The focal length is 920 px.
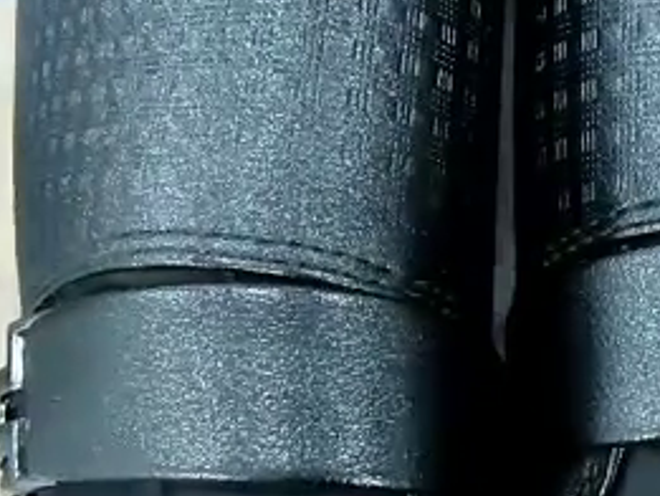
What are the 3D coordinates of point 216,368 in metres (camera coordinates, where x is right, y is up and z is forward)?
(-0.011, -0.011, 0.089)

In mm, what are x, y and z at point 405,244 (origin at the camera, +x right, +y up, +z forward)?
(8, 0, 96)

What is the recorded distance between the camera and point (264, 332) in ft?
0.292

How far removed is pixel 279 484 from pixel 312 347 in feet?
0.045

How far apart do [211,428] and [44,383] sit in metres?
0.023

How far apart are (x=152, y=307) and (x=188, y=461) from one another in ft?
0.052

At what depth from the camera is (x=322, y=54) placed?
9.5 centimetres

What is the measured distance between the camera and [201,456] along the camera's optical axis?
8.7 cm

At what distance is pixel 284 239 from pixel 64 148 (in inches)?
1.19

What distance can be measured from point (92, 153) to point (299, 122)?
0.024 m

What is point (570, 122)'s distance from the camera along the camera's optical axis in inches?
3.97

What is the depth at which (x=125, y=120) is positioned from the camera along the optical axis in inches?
3.86

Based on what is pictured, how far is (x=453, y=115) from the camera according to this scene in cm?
10.2

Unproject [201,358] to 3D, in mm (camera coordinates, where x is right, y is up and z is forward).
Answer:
(-13, -11, 89)

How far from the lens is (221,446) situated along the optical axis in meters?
0.087

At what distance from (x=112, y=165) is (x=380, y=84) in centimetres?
3.0

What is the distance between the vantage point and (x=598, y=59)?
9.8cm

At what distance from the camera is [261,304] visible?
0.090 m
